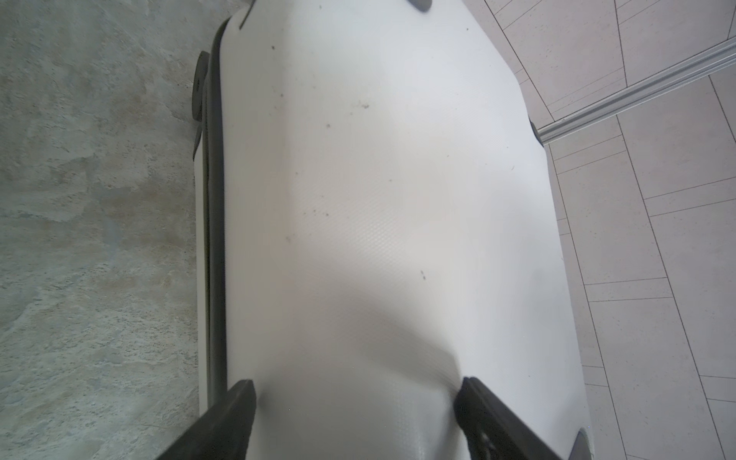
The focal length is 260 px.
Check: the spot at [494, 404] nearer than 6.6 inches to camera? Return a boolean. true
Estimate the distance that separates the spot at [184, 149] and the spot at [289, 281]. roughly 9.0 inches
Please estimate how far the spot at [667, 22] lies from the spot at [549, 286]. roughly 22.9 inches
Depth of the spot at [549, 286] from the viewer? roughly 7.5 inches
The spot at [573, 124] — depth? roughly 25.4 inches
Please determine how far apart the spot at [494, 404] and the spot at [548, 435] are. roughly 4.7 inches
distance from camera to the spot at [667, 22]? roughly 17.0 inches
